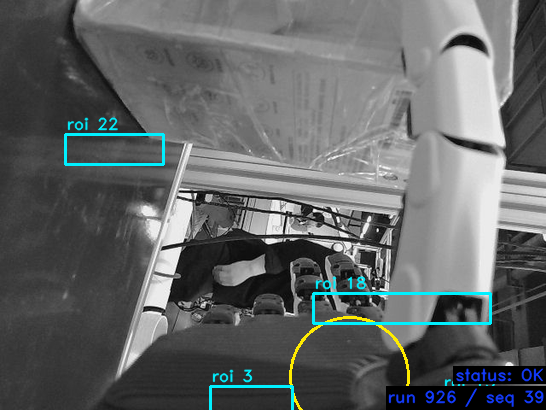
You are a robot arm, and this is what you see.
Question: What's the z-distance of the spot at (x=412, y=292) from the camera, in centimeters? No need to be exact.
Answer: 7

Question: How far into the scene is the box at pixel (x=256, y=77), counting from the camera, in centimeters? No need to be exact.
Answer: 14

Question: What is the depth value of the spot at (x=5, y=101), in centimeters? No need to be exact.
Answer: 11

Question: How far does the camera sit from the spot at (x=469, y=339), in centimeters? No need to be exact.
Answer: 6

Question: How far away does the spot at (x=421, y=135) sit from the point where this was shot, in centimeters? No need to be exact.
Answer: 7

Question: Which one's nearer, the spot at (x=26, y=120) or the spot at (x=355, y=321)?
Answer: spot at (x=355, y=321)

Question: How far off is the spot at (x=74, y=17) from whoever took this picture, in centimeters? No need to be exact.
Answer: 13

